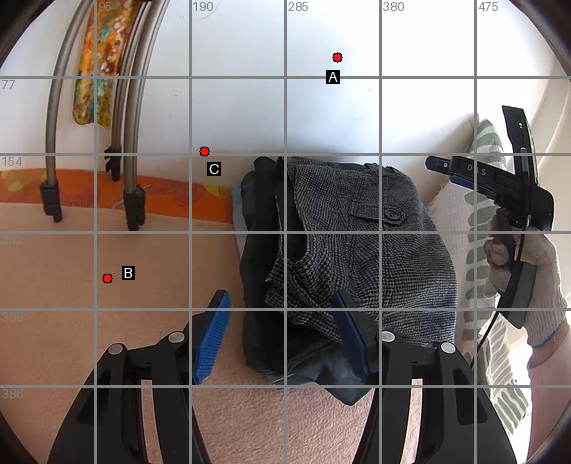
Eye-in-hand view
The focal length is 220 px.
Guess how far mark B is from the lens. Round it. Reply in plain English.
6 inches, roughly.

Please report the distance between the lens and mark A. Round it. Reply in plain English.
Estimated at 9 inches.

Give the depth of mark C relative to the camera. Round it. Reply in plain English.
It's roughly 12 inches from the lens.

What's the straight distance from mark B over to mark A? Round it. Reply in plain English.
I get 16 inches.

